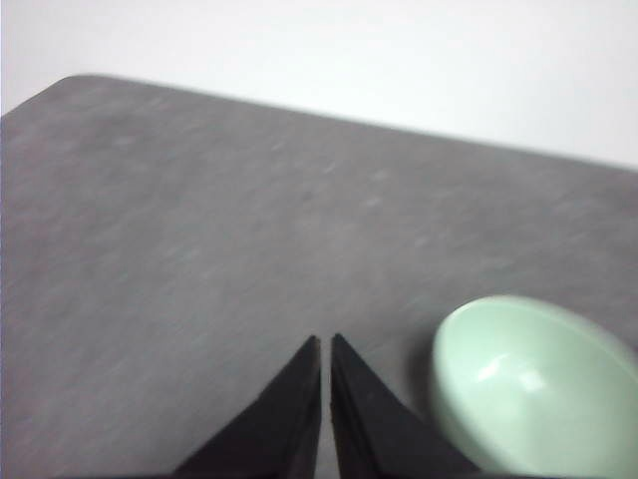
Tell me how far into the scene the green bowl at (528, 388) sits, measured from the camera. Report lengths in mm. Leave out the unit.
310
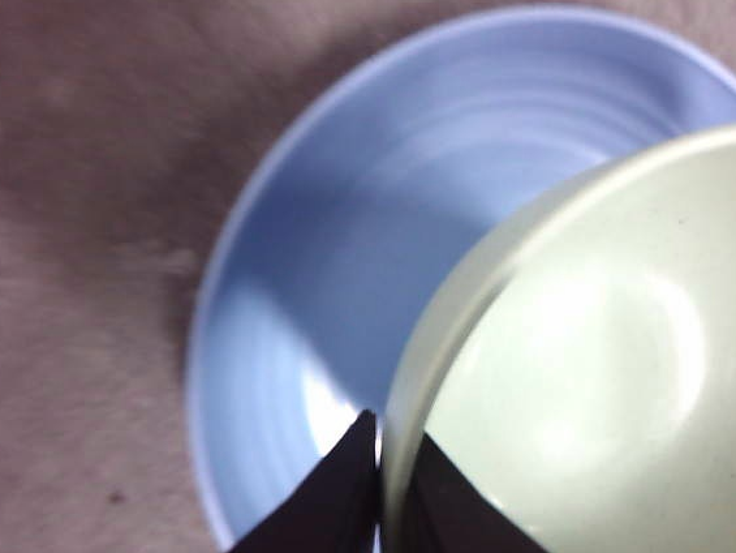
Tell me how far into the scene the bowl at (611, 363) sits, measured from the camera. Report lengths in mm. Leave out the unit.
161
